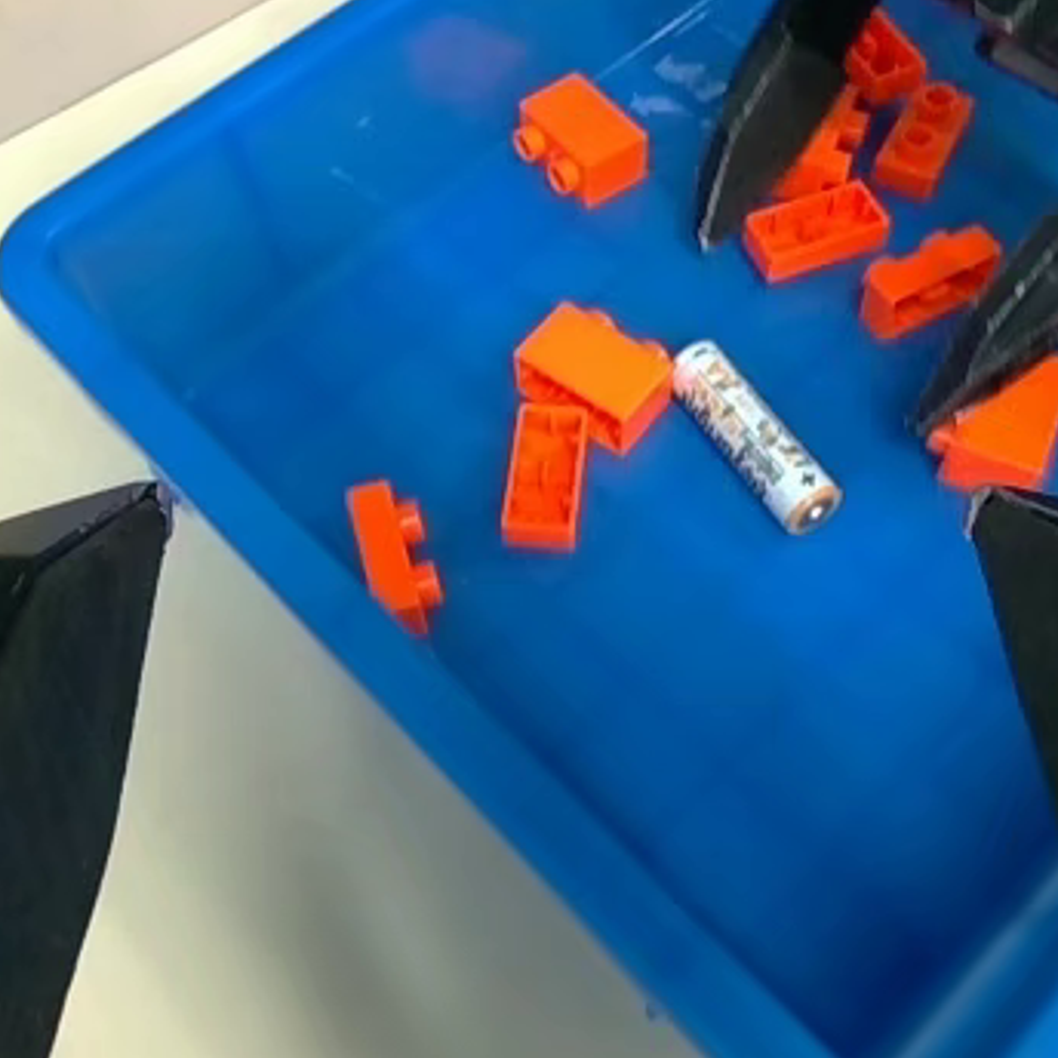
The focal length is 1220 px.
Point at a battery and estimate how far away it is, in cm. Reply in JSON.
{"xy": [711, 392], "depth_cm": 25.2}
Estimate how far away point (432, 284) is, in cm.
28.7
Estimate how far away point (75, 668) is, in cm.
8.1
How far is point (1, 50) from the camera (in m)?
0.356
